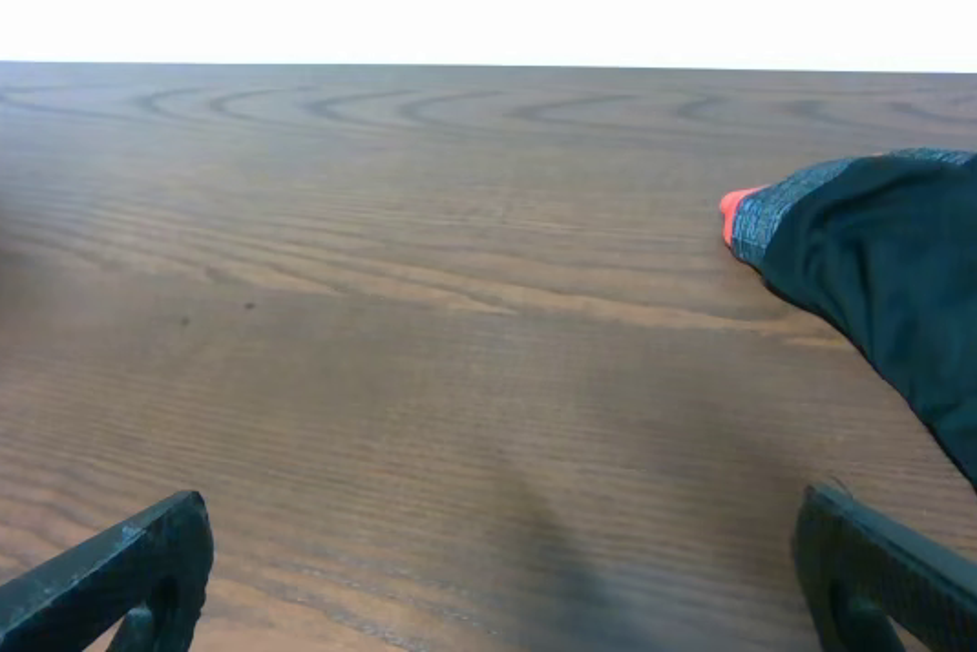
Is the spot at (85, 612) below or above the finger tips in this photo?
Below.
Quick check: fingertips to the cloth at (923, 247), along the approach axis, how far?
20.6 cm.
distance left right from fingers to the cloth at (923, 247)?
Right 20.7 cm.
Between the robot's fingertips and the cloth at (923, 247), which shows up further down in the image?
The robot's fingertips.
